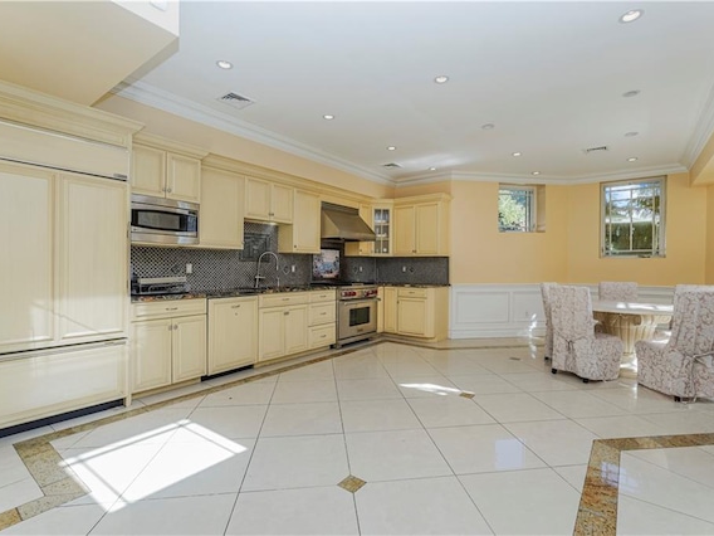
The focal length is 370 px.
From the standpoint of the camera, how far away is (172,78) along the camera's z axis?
330 cm

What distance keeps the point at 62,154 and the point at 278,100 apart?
6.06 feet

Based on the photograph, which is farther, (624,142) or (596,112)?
(624,142)

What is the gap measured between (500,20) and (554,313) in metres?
3.07

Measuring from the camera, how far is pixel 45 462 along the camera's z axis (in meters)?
2.29

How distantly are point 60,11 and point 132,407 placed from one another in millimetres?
2780

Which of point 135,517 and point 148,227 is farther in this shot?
point 148,227

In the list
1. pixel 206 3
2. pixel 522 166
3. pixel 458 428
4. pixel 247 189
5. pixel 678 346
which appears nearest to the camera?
pixel 206 3

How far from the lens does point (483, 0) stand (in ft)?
7.40

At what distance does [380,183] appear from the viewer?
6.65 metres

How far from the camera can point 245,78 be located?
3.28m

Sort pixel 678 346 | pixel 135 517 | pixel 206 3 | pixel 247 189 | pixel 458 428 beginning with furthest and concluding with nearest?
pixel 247 189 → pixel 678 346 → pixel 458 428 → pixel 206 3 → pixel 135 517

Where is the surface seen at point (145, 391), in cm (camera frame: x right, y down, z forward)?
(-190, 111, 339)

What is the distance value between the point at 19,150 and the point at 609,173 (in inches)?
295

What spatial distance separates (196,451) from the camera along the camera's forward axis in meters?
2.42

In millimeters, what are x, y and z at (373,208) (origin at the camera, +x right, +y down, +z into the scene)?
(300, -1037, 6480)

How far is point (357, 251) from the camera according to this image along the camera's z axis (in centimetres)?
629

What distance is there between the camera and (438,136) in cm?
463

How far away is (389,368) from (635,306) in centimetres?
281

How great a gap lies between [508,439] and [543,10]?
2.82m

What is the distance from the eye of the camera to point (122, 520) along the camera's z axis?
5.78ft

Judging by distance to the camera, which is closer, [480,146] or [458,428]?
[458,428]

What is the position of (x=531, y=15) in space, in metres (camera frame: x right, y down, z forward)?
(1.12, -1.62, 2.37)
